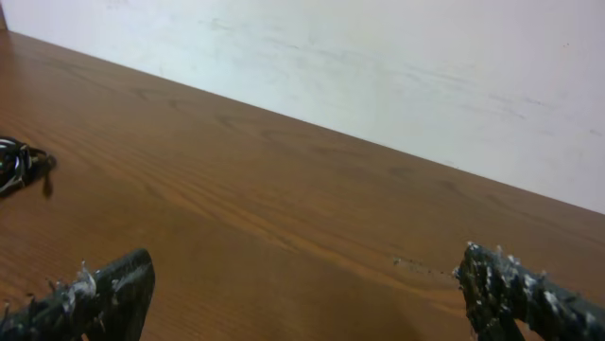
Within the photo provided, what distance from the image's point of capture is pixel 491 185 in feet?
1.778

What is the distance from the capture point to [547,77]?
465 millimetres

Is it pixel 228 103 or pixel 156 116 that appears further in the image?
pixel 228 103

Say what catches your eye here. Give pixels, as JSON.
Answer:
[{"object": "cables", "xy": [19, 163]}]

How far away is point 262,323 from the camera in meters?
0.255

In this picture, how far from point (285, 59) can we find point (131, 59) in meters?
0.372

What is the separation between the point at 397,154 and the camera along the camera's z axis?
1.896 ft

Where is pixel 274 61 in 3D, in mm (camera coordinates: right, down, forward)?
(-48, -206, 585)

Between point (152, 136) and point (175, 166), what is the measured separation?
9.0cm

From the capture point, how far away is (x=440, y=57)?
0.497 m

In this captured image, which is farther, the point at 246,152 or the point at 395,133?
the point at 395,133

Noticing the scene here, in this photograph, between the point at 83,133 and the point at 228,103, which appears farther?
the point at 228,103

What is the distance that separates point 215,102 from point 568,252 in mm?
629

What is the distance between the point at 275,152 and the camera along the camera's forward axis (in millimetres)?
497

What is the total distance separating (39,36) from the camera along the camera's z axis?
0.755 metres

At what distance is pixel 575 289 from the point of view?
356 mm

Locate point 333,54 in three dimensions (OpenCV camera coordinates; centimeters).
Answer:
(6.0, -20.4, 54.7)

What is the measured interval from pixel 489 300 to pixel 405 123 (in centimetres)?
51.4
